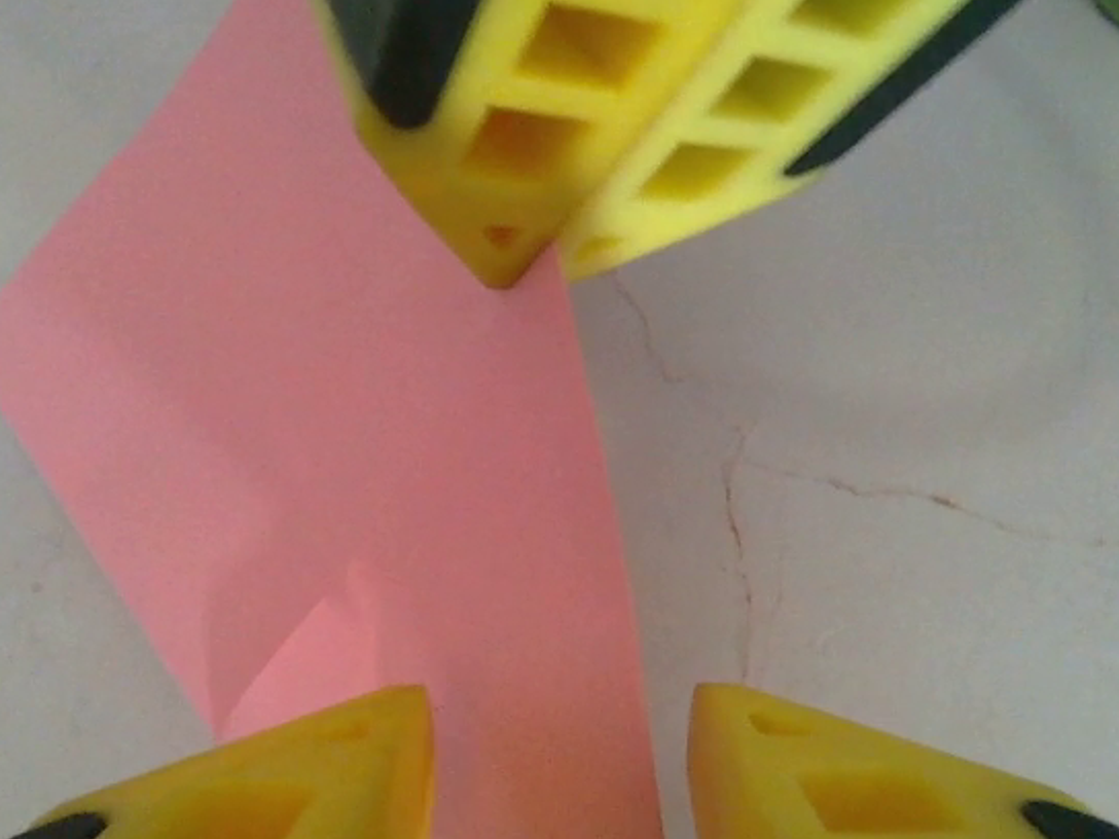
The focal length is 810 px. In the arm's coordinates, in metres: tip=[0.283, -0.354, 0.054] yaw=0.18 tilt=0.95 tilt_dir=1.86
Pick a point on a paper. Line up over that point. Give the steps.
Paper: at (319, 449)
Spot straight below the gripper: (596, 761)
Gap right in the picture: about -0.050 m
Gap up in the picture: about 0.055 m
Picture right, in the arm's axes = (cos(yaw), sin(yaw)) = (cos(0.18), sin(0.18)) = (0.984, 0.179)
Picture up, in the arm's axes = (-sin(yaw), cos(yaw)) = (-0.179, 0.984)
Move = gap right * picture right + gap up * picture up = -0.050 * (0.984, 0.179) + 0.055 * (-0.179, 0.984) = (-0.059, 0.045) m
Goal = tip + move = (0.283, -0.354) + (-0.059, 0.045) = (0.224, -0.309) m
Length of the move = sqrt((-0.059)^2 + 0.045^2) = 0.074 m
Lined up before moving (within 0.02 m)? 0.074 >= 0.02, so no
